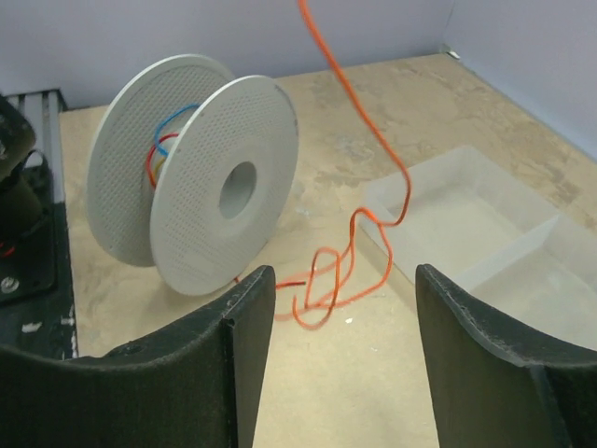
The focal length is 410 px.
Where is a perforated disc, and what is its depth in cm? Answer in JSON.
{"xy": [180, 81], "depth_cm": 32.8}
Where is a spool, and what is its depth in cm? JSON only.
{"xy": [194, 228], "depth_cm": 31.4}
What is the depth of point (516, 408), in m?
0.061
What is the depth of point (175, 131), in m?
0.340
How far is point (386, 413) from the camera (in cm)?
33.7
